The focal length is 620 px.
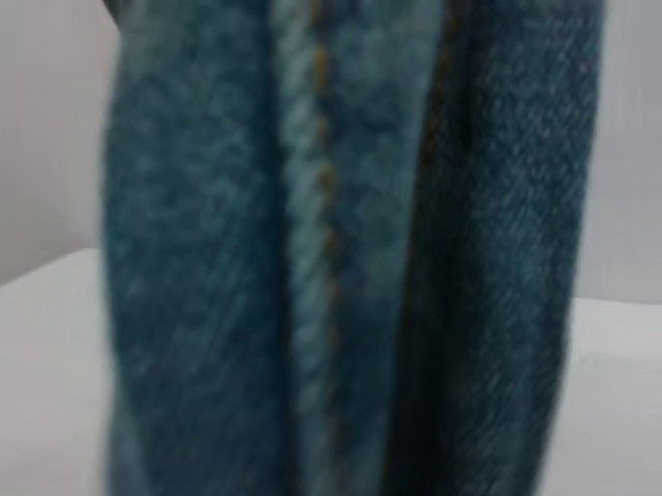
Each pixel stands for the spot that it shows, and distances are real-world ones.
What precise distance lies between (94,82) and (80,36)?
39 millimetres

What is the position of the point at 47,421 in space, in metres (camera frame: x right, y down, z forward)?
(-0.171, 0.101, 0.371)

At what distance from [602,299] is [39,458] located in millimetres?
322

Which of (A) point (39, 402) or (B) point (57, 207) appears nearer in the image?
(A) point (39, 402)

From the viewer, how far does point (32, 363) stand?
1.458ft

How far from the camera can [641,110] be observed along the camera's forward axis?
0.299m

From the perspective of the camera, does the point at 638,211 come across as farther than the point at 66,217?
No

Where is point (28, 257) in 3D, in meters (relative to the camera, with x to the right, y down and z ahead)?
(-0.323, 0.009, 0.660)

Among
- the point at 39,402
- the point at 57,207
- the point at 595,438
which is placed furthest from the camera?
the point at 57,207

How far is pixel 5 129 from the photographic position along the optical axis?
0.587 meters

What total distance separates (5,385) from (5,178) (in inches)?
10.69

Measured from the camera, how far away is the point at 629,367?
30.7 centimetres

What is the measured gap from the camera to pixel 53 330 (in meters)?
0.489

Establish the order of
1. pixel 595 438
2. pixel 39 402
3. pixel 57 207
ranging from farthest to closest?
pixel 57 207
pixel 39 402
pixel 595 438

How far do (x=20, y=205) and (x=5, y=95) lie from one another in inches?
4.44

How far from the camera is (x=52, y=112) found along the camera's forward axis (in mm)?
569

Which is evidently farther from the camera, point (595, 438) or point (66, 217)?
point (66, 217)

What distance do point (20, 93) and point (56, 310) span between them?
201 millimetres

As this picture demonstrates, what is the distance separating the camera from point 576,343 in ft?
1.095

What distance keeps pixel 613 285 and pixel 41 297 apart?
466 millimetres

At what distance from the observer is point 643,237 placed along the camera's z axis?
13.01 inches

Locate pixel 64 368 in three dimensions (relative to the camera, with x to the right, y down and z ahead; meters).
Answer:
(-0.185, 0.081, 0.427)

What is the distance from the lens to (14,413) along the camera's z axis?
0.385m
